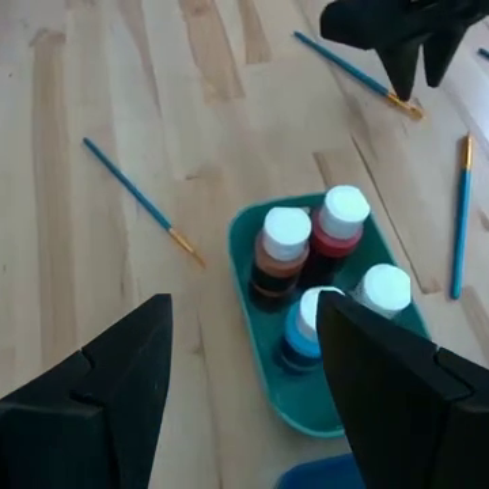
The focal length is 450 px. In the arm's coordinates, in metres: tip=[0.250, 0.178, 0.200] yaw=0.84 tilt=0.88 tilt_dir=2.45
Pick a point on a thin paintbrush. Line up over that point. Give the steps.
Thin paintbrush: pixel (155, 212)
Where the gripper would land: (244, 428)
Offset right in the image ≈ -0.070 m
Offset up in the image ≈ 0.168 m
Image right, in the arm's axes = (cos(yaw), sin(yaw)) = (cos(0.84), sin(0.84)) = (0.667, 0.745)
Image up, in the arm's axes = (-sin(yaw), cos(yaw)) = (-0.745, 0.667)
Move = offset right × image right + offset up × image up = -0.070 × (0.667, 0.745) + 0.168 × (-0.745, 0.667) = (-0.172, 0.060) m
Target = tip + move = (0.250, 0.178) + (-0.172, 0.060) = (0.078, 0.238) m
Distance to move = √((-0.172)² + 0.060²) = 0.182 m
Lined up to begin with (within 0.02 m)? 0.182 ≥ 0.02, so no
